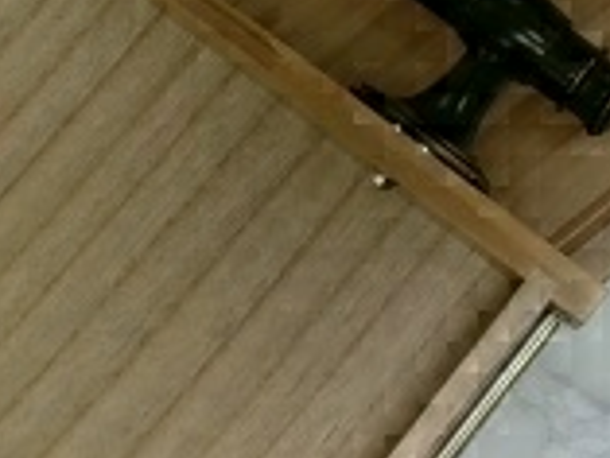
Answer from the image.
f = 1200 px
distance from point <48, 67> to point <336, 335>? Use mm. 147
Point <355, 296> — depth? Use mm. 426
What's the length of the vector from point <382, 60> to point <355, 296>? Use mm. 88
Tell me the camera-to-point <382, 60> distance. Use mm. 439
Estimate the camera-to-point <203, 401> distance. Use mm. 434
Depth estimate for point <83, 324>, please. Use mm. 445
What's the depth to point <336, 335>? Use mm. 426
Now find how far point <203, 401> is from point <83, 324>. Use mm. 53
